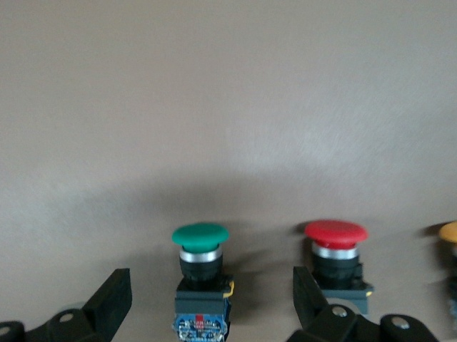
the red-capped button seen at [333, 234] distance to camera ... 172 millimeters
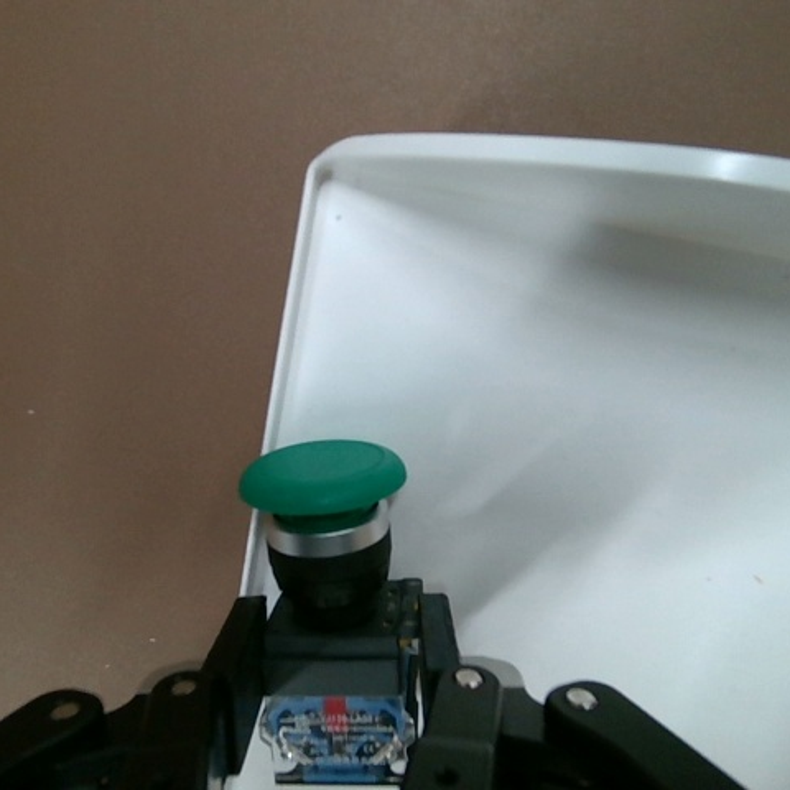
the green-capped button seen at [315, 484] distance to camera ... 137 millimeters
